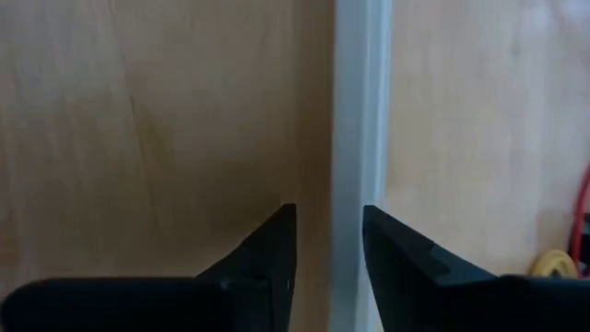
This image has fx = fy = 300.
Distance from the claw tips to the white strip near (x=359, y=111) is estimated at 5 cm.
